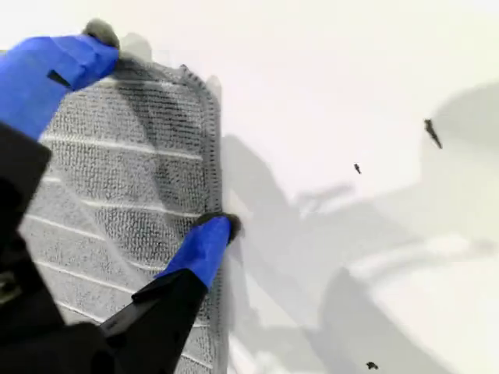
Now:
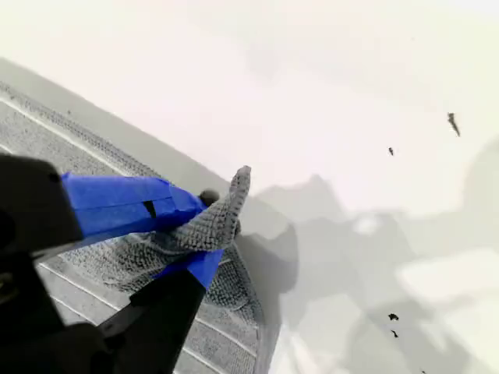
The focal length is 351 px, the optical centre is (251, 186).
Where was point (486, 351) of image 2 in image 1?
out of view
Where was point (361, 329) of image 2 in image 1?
out of view
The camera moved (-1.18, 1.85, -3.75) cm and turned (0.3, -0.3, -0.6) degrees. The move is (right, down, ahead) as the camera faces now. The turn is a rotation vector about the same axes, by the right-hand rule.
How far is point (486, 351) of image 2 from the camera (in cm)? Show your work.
In image 1: out of view, so can't triangulate
Depth by eye: about 16.0 cm
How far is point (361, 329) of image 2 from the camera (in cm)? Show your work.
In image 1: out of view, so can't triangulate
Depth by eye: about 18.1 cm
